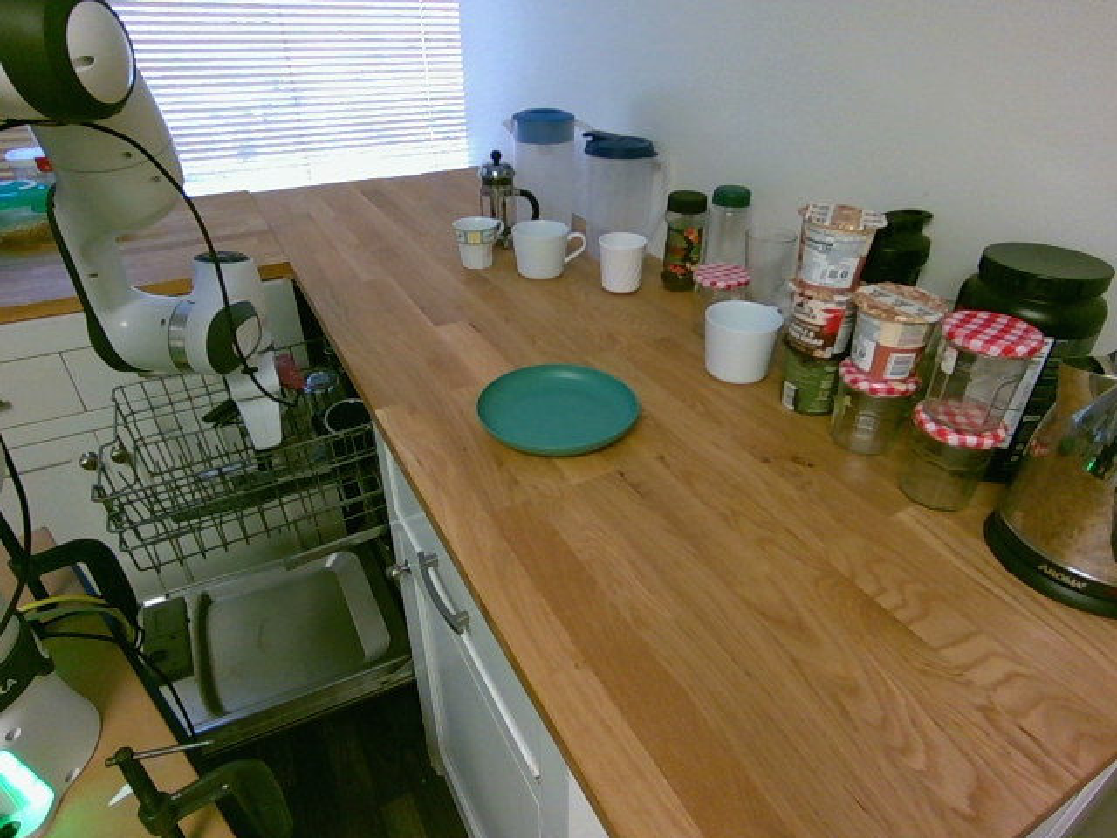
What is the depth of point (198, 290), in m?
0.838
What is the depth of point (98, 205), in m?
0.657
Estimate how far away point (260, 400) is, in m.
0.928
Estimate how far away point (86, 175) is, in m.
0.630
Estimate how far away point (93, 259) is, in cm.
73.5
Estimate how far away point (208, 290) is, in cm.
84.0
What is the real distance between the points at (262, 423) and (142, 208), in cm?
34.3
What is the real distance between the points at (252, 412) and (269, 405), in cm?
2.4
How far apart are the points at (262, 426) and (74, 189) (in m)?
0.373
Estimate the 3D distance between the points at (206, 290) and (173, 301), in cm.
4.0
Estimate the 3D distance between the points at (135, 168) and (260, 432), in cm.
39.5
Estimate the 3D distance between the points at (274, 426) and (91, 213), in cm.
35.7
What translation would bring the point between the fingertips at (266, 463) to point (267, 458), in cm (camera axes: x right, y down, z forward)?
1.1, -0.9, -1.8
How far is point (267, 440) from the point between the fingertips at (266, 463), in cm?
14.8
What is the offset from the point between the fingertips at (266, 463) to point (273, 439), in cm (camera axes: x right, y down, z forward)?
6.5, -4.3, -12.7
